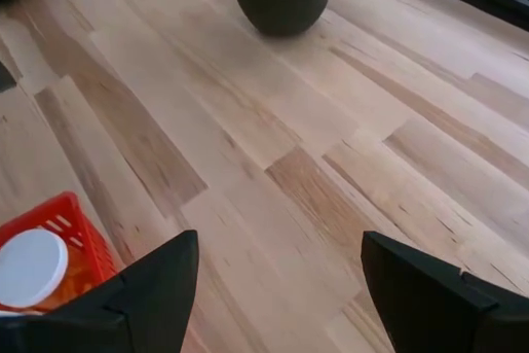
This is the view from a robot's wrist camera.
If you stood behind the camera looking the way it points, which hand would be on the side of the white cap at pixel (29, 267): left or right?
(A) left
(B) right
Answer: A
Should the camera swing left or right to bring the white cap at pixel (29, 267) toward the centre of the view?
(A) left
(B) right
Answer: A
If this photo were rotated a quarter turn clockwise, which part would the basket at pixel (59, 216) end up in, bottom or top?
(A) bottom
(B) top
Answer: B
